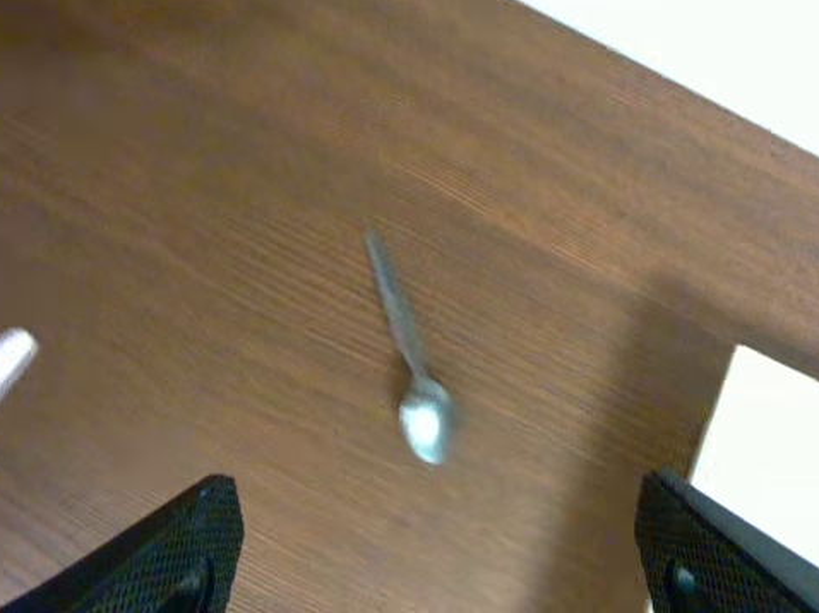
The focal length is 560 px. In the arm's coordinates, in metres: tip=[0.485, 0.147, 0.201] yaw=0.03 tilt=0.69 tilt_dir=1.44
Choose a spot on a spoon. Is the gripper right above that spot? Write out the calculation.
Spoon: at (425, 420)
Going straight down, the gripper lands at: (390, 453)
Offset right in the image ≈ 0.017 m
Offset up in the image ≈ 0.017 m
Image right, in the arm's axes = (cos(yaw), sin(yaw)) = (cos(0.03), sin(0.03)) = (1.000, 0.030)
Image up, in the arm's axes = (-sin(yaw), cos(yaw)) = (-0.030, 1.000)
Move = offset right × image right + offset up × image up = 0.017 × (1.000, 0.030) + 0.017 × (-0.030, 1.000) = (0.016, 0.018) m
New position = tip + move = (0.485, 0.147) + (0.016, 0.018) = (0.501, 0.165) m
Distance to move = √(0.016² + 0.018²) = 0.024 m
Lined up (within 0.02 m)? 0.024 ≥ 0.02, so no
